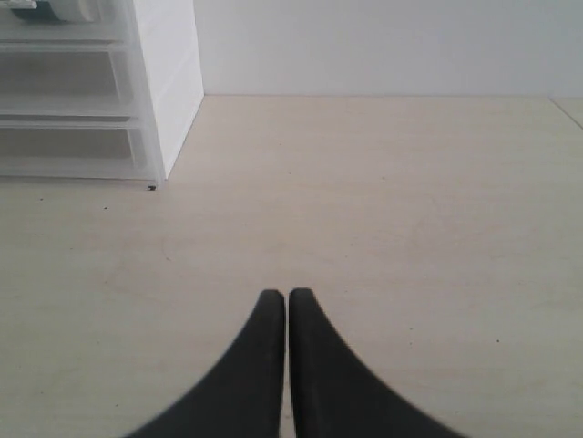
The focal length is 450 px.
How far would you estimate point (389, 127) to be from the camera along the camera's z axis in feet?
1.944

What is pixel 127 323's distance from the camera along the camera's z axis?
13.01 inches

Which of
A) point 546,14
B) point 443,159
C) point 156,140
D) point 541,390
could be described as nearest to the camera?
point 541,390

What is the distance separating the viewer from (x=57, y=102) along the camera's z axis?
43.1 centimetres

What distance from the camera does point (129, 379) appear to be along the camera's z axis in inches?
11.56

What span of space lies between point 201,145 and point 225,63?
161mm

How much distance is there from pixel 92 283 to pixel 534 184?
17.38 inches

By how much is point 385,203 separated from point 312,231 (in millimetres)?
88

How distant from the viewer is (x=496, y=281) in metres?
0.364

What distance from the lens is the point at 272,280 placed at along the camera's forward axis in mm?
364

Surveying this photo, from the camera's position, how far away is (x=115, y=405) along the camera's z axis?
278 mm

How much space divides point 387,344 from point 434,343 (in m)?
0.032

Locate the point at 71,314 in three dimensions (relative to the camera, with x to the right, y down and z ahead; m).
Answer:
(-0.163, 0.085, 0.338)

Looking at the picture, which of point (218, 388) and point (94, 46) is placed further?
point (94, 46)

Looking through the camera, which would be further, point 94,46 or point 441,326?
point 94,46

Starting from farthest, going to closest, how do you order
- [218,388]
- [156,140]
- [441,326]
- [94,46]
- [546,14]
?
[546,14] > [156,140] > [94,46] > [441,326] > [218,388]

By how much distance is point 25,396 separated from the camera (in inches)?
11.16

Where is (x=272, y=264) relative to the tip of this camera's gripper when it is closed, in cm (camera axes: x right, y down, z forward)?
(-1.4, 2.3, 26.0)

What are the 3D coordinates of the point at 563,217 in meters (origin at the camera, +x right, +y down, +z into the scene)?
(0.261, 0.017, 0.433)

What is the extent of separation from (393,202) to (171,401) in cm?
27.8

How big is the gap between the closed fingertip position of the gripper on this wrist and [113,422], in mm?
208

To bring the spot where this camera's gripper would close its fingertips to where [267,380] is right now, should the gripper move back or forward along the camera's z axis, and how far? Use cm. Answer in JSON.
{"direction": "back", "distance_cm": 4.6}

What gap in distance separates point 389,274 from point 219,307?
14.0 centimetres

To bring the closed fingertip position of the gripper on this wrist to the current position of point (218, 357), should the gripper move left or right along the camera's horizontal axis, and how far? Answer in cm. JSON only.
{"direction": "left", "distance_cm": 4.8}

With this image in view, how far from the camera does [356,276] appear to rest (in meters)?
0.368

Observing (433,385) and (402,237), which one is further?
(402,237)

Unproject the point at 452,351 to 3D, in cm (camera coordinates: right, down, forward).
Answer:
(11.1, 10.4, 31.0)
